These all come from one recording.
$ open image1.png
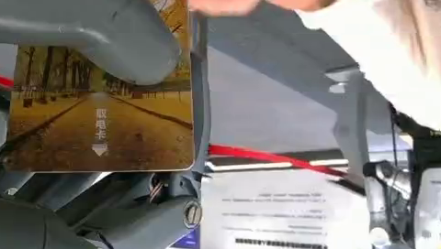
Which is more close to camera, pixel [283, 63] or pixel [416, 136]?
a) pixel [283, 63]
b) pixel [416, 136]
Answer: b) pixel [416, 136]
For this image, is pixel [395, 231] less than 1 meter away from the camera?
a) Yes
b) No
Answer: b) No
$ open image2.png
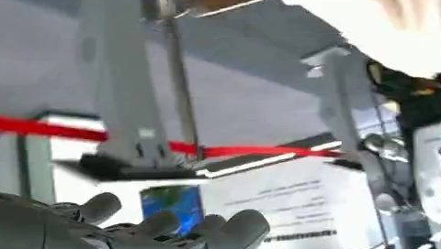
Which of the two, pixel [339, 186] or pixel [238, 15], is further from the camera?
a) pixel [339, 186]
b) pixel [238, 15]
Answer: a) pixel [339, 186]
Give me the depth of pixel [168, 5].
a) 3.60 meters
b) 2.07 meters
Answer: b) 2.07 meters
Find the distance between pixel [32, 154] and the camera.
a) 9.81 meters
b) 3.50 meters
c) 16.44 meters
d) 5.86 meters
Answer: b) 3.50 meters
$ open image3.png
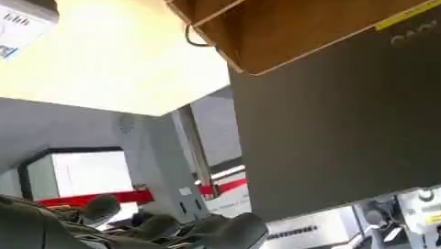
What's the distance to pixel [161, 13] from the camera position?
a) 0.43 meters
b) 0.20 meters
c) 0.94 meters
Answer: a) 0.43 meters
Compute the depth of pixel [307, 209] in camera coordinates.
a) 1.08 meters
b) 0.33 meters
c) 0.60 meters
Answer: b) 0.33 meters
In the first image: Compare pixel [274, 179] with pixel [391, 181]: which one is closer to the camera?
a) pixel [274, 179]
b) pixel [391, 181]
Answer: b) pixel [391, 181]
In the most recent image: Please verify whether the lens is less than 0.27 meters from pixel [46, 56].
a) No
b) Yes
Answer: a) No
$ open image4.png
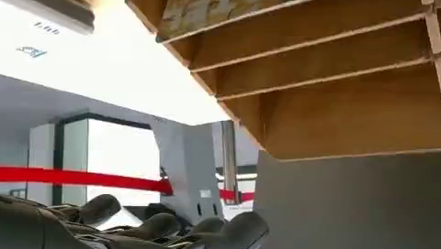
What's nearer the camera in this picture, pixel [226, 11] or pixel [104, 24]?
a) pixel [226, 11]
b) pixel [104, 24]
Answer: a) pixel [226, 11]
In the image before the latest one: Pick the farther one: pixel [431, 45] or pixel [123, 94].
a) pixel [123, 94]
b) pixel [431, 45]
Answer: a) pixel [123, 94]
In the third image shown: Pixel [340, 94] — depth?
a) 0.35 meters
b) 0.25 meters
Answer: a) 0.35 meters
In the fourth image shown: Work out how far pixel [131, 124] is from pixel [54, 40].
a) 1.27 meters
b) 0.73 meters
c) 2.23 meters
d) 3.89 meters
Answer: d) 3.89 meters
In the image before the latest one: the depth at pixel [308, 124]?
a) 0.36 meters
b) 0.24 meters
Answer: a) 0.36 meters
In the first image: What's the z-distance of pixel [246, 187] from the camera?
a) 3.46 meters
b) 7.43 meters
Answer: b) 7.43 meters
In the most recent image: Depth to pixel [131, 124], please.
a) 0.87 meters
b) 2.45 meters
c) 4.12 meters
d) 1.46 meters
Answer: c) 4.12 meters
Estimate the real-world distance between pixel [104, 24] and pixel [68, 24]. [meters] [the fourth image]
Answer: 0.06 meters
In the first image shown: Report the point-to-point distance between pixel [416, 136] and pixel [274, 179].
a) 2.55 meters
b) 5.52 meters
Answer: b) 5.52 meters
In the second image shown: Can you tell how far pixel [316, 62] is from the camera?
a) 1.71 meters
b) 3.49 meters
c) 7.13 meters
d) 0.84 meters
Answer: b) 3.49 meters
